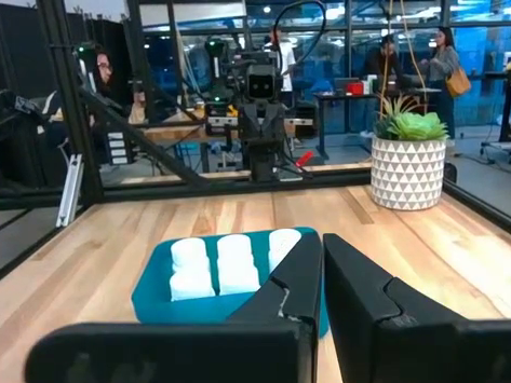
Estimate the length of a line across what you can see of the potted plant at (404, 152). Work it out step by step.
Real size ≈ 12.5 cm
Opposite edges: (372, 150), (444, 156)
Apparent size = sqrt((444 - 372)^2 + (156 - 150)^2) = 72 px
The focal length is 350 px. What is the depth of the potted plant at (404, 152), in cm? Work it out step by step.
Depth = focal length * real size / apparent size = 350 * 12.5 / 72 = 60.8 cm
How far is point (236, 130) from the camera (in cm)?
60.1
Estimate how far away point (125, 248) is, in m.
0.54
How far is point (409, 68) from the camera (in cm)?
471.6
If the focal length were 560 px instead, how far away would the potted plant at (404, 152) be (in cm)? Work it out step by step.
Depth = focal length * real size / apparent size = 560 * 12.5 / 72 = 97.2 cm
